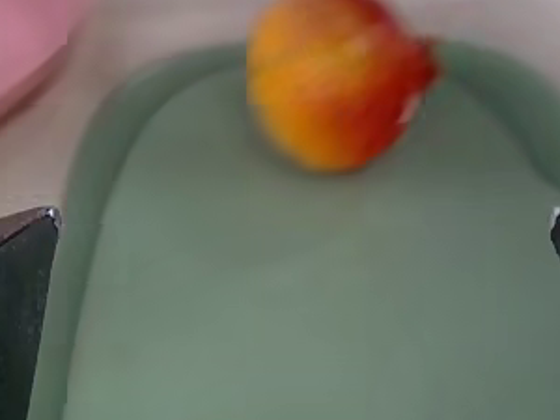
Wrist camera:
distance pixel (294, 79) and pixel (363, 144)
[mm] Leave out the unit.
36
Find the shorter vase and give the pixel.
not in view
